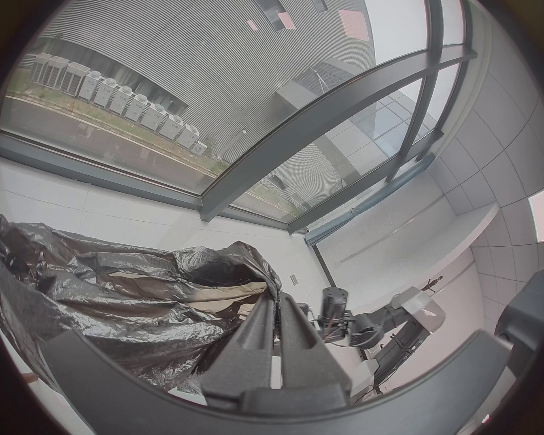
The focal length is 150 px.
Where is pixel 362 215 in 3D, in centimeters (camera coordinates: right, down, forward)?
(168.0, -3.0, 250.0)

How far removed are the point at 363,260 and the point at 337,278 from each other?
24.07 inches

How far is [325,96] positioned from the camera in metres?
0.549

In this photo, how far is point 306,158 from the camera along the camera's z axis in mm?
975

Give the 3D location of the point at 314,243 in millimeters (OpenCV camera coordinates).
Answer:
(802, 500, 2702)

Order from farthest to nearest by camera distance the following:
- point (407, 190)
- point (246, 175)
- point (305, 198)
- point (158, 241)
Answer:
point (407, 190), point (305, 198), point (246, 175), point (158, 241)

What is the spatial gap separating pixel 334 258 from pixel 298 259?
3.959ft

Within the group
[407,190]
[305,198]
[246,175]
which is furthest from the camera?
[407,190]

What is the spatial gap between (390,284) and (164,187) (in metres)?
3.436

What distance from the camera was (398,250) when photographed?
7.095 ft

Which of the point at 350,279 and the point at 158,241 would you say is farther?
the point at 350,279

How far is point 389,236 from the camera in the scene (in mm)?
2260

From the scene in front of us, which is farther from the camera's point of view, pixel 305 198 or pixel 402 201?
pixel 402 201

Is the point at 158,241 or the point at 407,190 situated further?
the point at 407,190

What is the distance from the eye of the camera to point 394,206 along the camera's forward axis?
7.330ft

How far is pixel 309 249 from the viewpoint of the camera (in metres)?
2.637

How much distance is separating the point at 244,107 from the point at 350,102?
465 millimetres

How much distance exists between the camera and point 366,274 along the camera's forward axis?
2.392m

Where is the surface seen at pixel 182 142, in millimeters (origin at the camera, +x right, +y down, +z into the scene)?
(-378, -311, 518)

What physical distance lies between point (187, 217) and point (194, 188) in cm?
17.4

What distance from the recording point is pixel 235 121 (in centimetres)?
54.3

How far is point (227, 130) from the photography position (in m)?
0.564

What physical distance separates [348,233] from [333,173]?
1.771 metres
